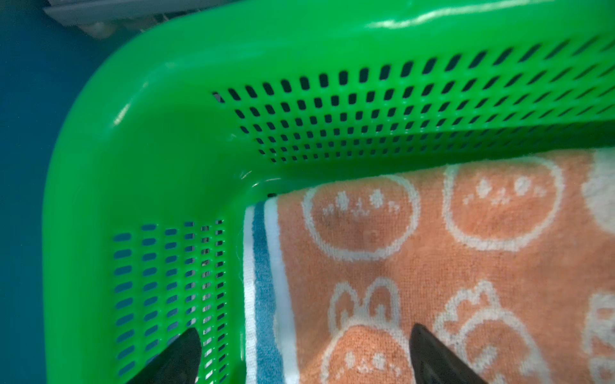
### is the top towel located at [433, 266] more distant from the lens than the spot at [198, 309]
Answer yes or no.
no

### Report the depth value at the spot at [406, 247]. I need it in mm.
roughly 120 mm

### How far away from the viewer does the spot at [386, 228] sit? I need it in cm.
roughly 12.0 cm

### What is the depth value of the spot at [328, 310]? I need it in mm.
roughly 122 mm

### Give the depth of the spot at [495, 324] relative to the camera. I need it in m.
roughly 0.114 m

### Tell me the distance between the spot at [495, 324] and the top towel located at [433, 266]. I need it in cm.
roughly 4.2 cm

